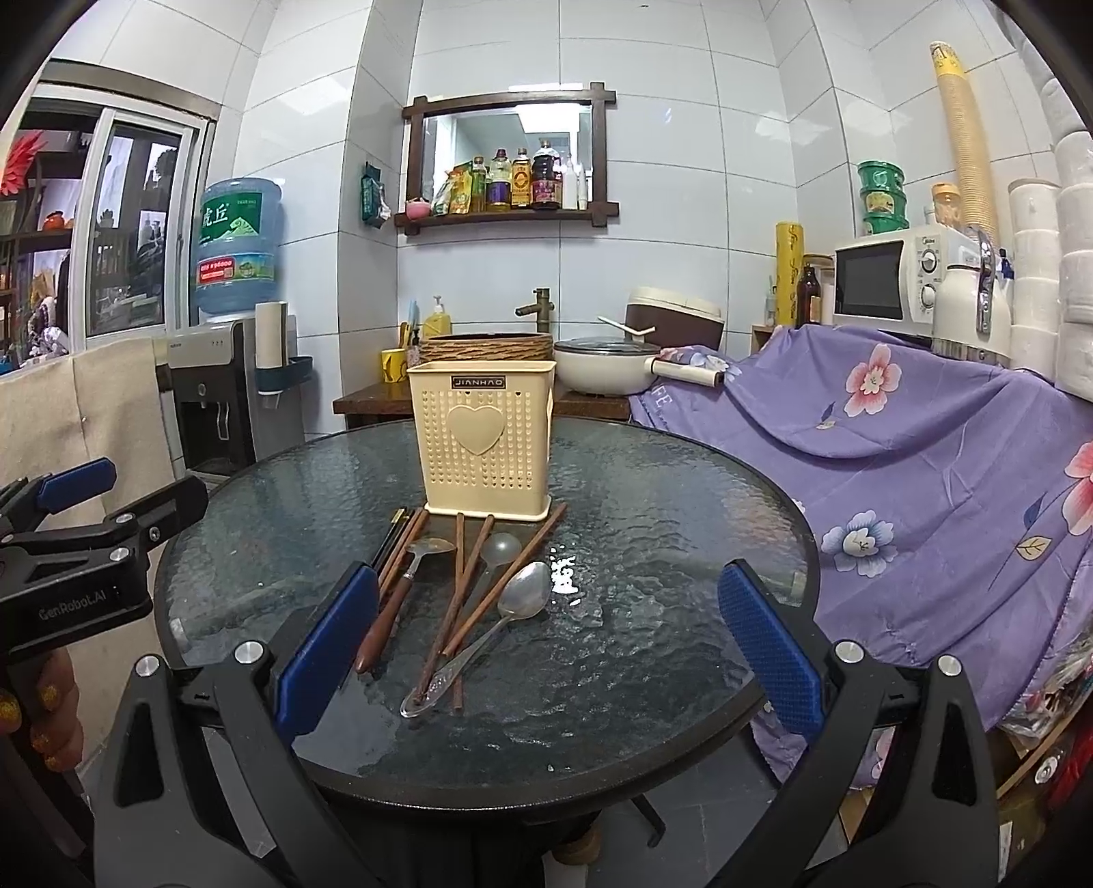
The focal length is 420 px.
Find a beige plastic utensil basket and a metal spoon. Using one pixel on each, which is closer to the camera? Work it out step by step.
Beige plastic utensil basket: at (479, 414), depth ≈ 40.1 cm
Metal spoon: at (525, 593), depth ≈ 29.5 cm
Depths: 29.5 < 40.1
Closer to the camera: metal spoon
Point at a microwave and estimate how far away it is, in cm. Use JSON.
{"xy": [889, 275], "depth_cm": 66.8}
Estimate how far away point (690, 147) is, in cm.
117.3
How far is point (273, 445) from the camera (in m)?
1.006
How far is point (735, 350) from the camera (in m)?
1.381
